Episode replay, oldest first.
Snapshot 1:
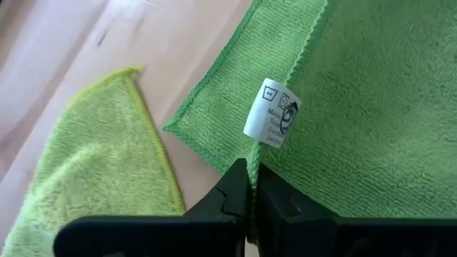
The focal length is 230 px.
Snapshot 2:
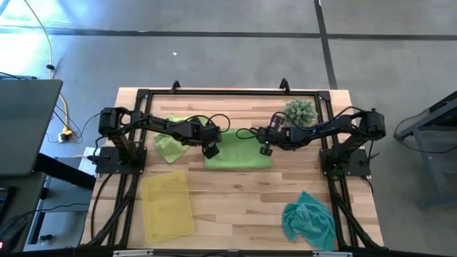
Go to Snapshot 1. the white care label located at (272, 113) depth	9.1 centimeters
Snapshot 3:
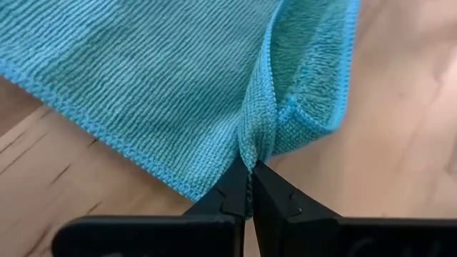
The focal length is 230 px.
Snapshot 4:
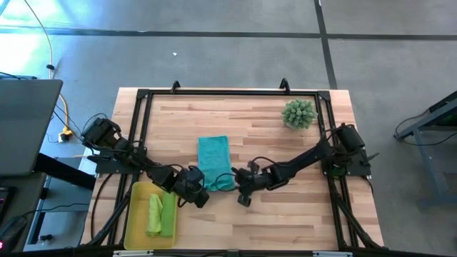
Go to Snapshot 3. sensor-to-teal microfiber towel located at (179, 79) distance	10.9 centimeters
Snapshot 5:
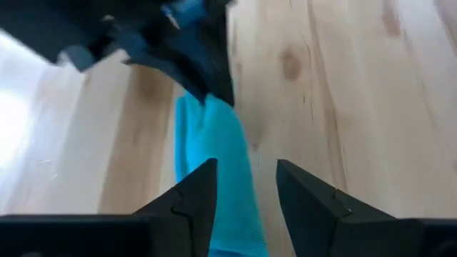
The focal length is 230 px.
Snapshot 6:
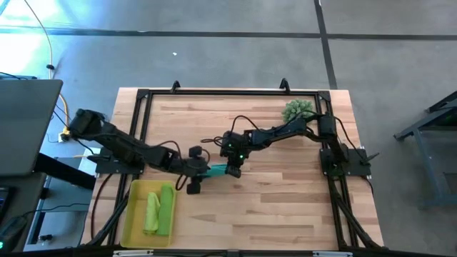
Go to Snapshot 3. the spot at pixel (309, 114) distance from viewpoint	11.1 centimeters
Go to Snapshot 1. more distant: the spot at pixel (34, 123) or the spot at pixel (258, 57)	the spot at pixel (34, 123)
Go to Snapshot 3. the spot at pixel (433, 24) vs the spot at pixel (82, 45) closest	the spot at pixel (82, 45)
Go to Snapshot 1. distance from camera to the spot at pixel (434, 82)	10.6 centimeters
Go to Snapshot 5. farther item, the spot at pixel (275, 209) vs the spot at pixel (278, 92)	the spot at pixel (278, 92)
